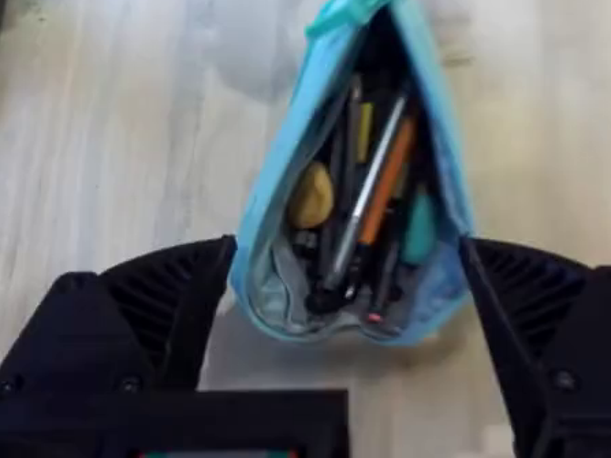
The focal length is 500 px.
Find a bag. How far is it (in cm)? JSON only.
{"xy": [371, 19], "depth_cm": 26.7}
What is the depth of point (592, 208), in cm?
32.7
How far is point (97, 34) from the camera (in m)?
0.35
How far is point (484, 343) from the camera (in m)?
0.31
